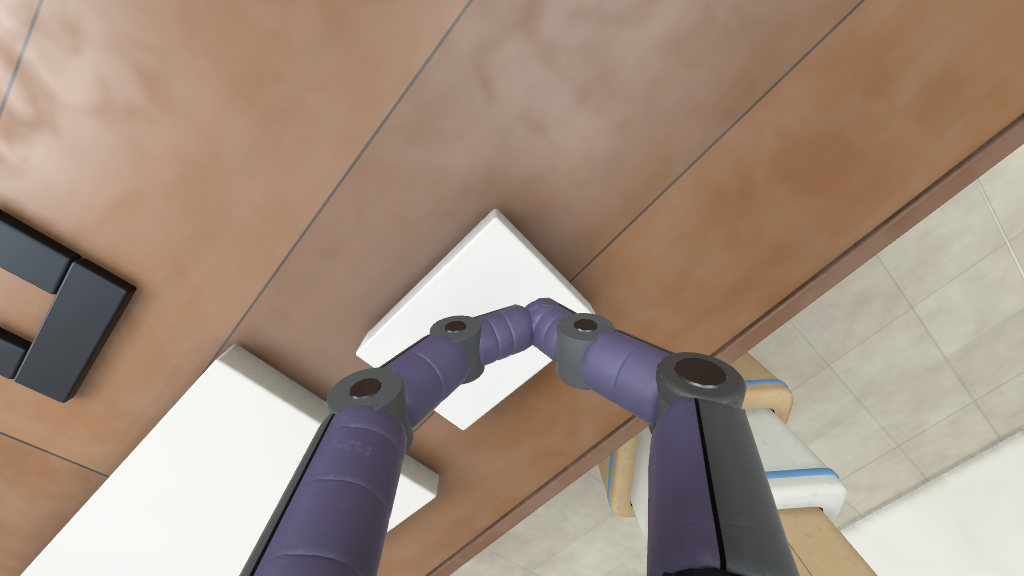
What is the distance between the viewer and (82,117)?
18.4cm

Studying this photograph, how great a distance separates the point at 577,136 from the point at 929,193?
218 mm

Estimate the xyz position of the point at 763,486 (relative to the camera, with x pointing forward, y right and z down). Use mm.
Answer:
(62, 43, 34)

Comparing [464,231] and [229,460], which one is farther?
[229,460]

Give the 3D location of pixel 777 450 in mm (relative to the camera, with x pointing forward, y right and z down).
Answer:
(602, 436, 267)

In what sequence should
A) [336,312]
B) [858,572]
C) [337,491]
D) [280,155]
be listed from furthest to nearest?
[858,572]
[336,312]
[280,155]
[337,491]

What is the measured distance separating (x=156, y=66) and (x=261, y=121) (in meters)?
0.049

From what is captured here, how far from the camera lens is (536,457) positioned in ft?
0.976

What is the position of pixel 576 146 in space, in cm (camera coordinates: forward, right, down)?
(20.1, 3.5, -7.8)

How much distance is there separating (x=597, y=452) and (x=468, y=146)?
0.248 meters

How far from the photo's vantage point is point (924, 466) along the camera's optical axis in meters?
1.520

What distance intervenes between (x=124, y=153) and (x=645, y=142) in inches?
10.89

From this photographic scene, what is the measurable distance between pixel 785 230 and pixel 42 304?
1.503 feet

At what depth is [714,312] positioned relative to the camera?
0.250 m

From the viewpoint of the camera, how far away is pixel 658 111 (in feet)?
0.644

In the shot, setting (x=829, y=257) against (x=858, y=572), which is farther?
(x=858, y=572)

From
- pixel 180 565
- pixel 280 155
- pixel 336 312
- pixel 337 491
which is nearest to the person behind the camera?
pixel 337 491

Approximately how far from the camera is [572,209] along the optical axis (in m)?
0.216

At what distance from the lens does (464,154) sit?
7.88 inches

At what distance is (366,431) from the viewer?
0.076 metres

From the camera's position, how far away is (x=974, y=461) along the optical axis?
1500 mm

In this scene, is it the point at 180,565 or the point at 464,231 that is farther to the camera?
the point at 180,565

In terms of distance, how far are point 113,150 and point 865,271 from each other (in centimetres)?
160.1
